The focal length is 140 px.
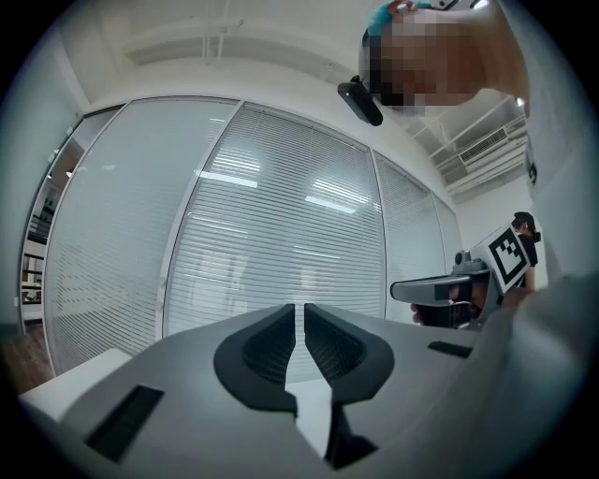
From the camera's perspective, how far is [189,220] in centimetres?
49.7

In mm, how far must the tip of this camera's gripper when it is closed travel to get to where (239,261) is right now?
500

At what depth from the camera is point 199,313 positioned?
0.439 metres

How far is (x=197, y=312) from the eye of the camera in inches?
17.19

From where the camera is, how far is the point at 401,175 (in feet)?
3.740

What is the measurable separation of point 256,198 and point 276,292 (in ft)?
1.397

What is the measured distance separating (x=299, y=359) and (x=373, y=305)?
50.2 centimetres

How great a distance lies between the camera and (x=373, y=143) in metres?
1.109

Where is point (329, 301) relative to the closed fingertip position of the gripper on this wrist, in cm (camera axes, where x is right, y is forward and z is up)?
(13.8, 52.2, -25.2)

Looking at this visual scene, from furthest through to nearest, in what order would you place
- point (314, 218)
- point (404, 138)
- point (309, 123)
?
point (404, 138)
point (309, 123)
point (314, 218)

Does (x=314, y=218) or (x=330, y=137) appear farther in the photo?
(x=330, y=137)

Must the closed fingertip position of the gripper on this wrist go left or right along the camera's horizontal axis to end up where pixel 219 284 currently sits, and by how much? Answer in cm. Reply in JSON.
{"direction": "left", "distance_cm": 31.9}

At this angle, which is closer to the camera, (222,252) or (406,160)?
(222,252)

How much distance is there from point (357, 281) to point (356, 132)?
1253 millimetres

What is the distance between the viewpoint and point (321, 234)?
2.289 ft

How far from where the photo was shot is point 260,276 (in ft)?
1.824

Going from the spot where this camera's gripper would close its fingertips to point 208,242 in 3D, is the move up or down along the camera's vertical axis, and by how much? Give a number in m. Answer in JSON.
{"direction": "up", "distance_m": 0.034}

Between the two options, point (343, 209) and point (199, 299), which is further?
point (343, 209)

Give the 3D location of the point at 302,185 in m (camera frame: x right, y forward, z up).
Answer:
(0.018, 0.729, 0.280)

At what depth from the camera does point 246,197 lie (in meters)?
0.608

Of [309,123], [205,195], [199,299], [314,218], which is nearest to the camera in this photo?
[199,299]

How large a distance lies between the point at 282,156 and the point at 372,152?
33.15 inches

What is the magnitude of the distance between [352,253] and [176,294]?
0.834 meters

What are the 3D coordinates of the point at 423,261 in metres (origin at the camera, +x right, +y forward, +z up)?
(1.047, 0.959, -0.200)

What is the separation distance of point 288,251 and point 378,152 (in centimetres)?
121.6

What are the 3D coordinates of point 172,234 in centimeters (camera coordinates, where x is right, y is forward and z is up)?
(-50.0, 44.7, 1.4)

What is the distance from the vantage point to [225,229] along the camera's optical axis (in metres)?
0.546
